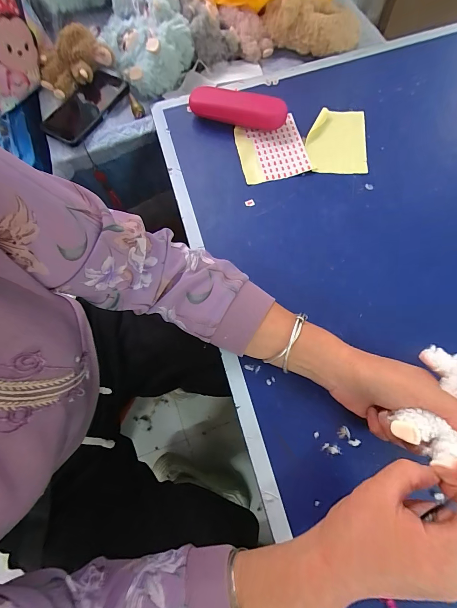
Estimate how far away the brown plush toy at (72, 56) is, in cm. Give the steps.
Endpoints: (94, 33), (42, 86)
True span: about 12.9 cm
Span in the image = sqrt((94 - 42)^2 + (86 - 33)^2) = 74 px
Focal length: about 300 px
Depth = focal length * true span / span in the image = 300 * 12.9 / 74 = 52.3 cm
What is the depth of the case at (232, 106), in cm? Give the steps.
Endpoints: (189, 102), (287, 116)
True span: about 15.6 cm
Span in the image = sqrt((287 - 189)^2 + (116 - 102)^2) = 99 px
Depth = focal length * true span / span in the image = 300 * 15.6 / 99 = 47.3 cm
